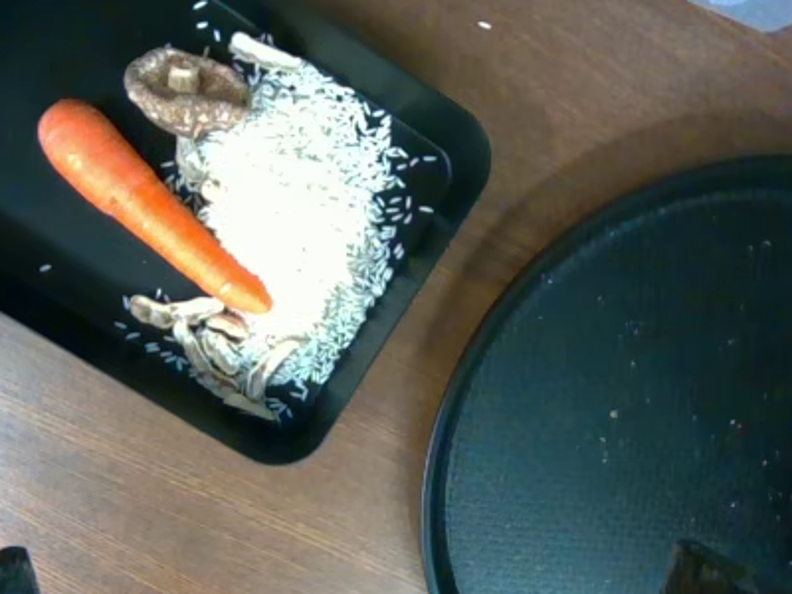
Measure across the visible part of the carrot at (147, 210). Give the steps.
Real size ≈ 12.8 cm
Edge pixels: (47, 110), (249, 312)
Size in pixels = √((249 − 47)² + (312 − 110)²) = 286 px
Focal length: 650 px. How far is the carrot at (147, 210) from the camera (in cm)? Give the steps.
Depth = focal length × real size / size in pixels = 650 × 12.8 / 286 = 29.1 cm
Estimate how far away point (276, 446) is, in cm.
32.7
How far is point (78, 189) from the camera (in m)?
0.30
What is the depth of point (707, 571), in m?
0.08
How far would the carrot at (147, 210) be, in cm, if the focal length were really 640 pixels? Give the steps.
Depth = focal length × real size / size in pixels = 640 × 12.8 / 286 = 28.6 cm
